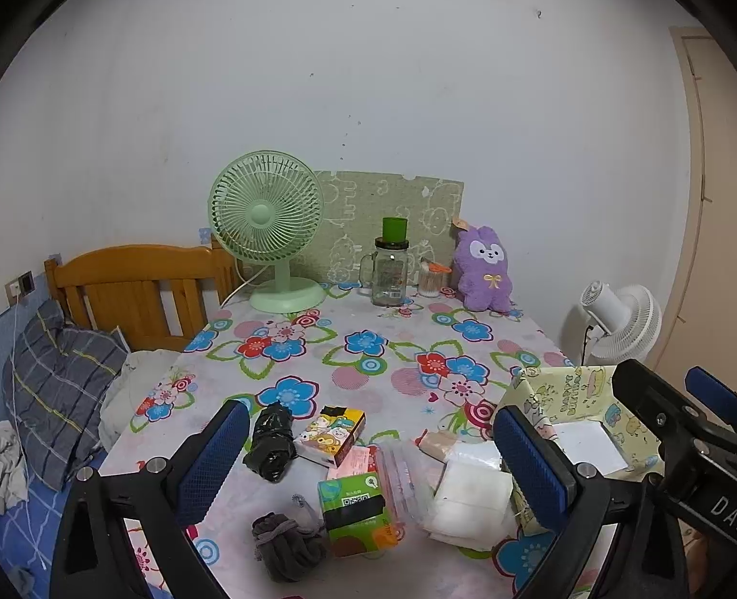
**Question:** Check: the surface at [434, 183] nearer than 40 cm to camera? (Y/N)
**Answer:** N.

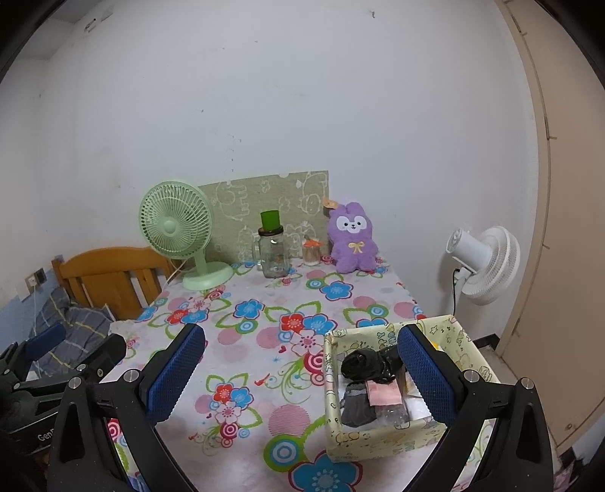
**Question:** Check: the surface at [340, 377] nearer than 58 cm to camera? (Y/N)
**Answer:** Y.

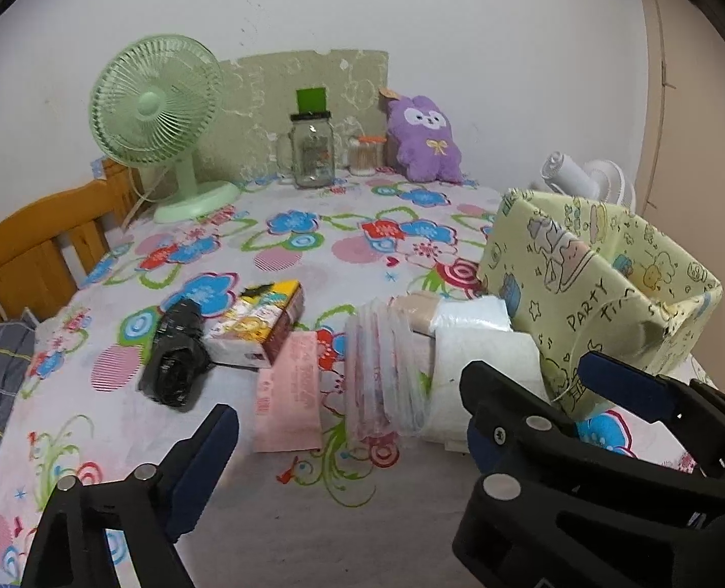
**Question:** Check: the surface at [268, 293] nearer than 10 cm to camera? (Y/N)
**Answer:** N.

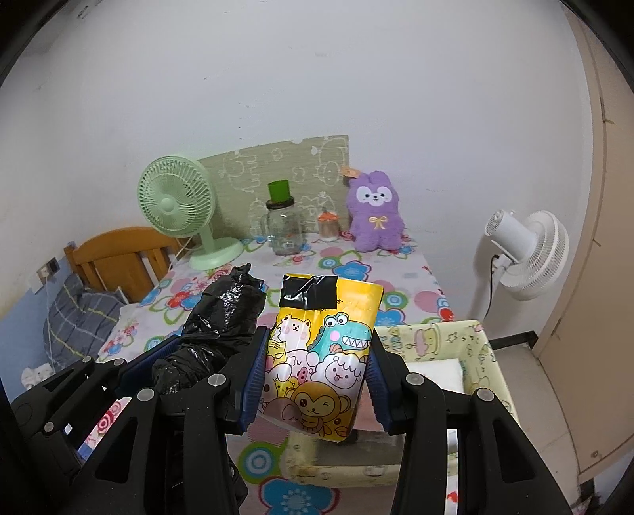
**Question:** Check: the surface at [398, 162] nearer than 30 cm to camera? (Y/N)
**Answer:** N.

